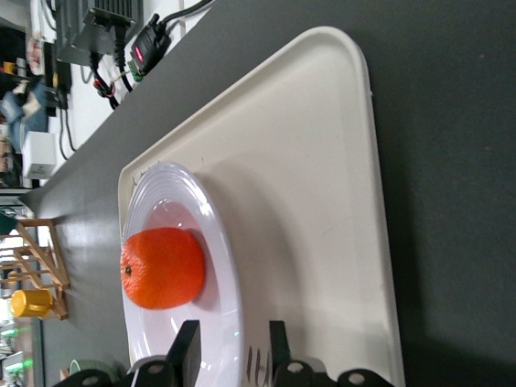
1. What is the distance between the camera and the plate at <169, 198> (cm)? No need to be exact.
Roughly 29cm.
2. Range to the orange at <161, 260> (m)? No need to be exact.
The orange at <161, 260> sits about 0.27m away.
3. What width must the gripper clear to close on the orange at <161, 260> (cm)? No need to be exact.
It's about 7cm across.
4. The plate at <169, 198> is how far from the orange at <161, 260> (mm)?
Around 53mm, point to point.
